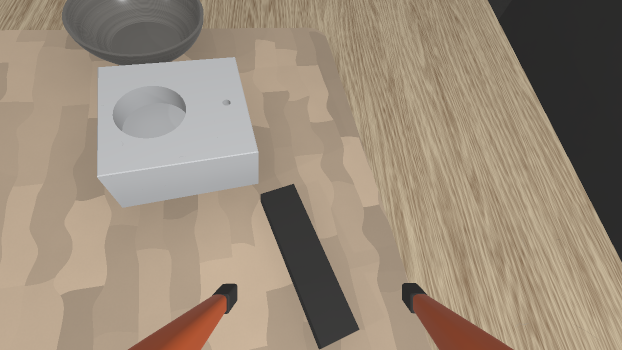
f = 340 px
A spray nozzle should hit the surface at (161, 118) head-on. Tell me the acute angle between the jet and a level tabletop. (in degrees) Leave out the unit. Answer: 90
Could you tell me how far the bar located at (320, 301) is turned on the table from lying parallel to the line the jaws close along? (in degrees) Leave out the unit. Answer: 66
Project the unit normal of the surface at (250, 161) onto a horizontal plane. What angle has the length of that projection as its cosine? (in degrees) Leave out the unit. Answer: 0
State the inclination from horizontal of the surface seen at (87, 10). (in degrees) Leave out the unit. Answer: 58
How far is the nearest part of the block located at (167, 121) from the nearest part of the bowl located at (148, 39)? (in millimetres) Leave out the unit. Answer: 16
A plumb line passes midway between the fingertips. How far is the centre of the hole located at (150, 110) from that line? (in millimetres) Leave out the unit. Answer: 134
